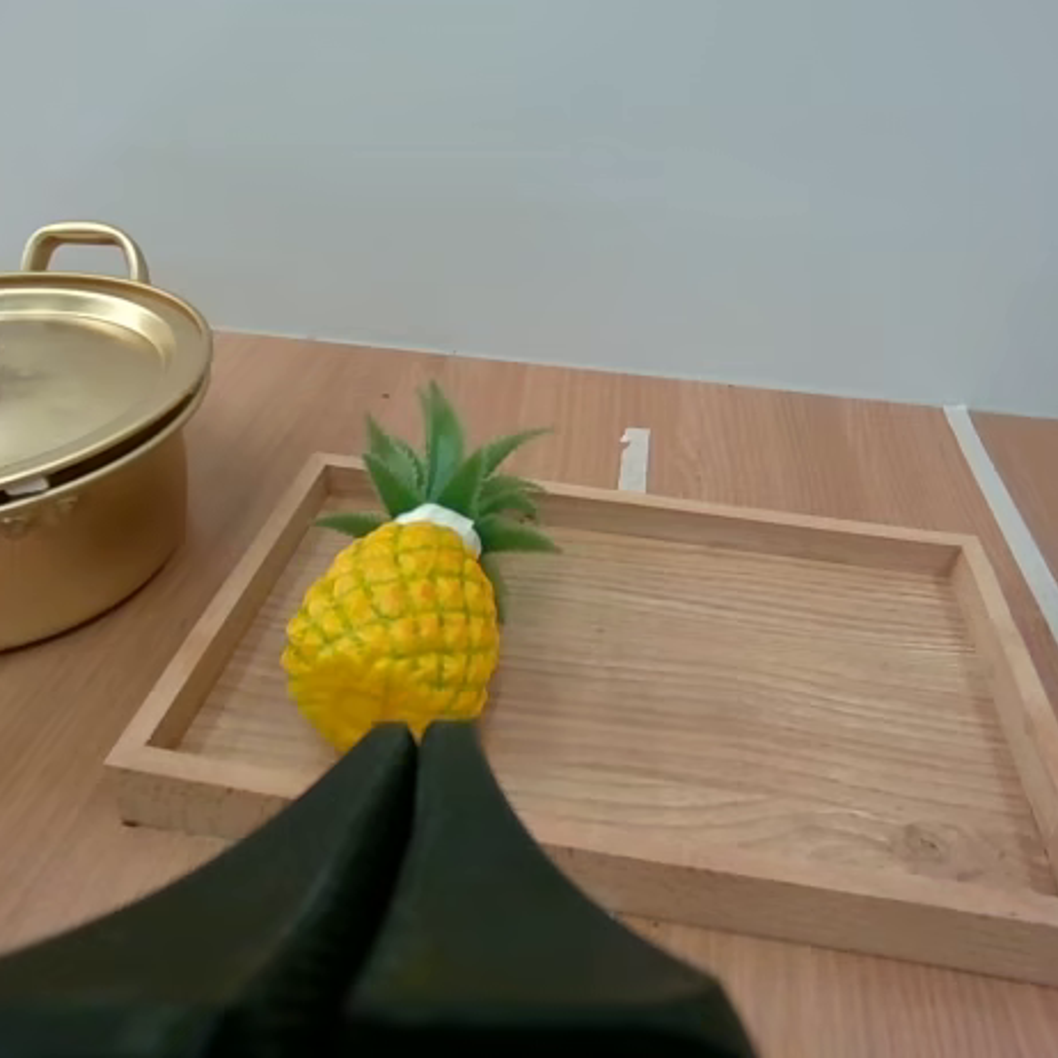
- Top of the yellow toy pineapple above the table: 6.5 centimeters
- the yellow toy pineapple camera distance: 22.4 centimeters
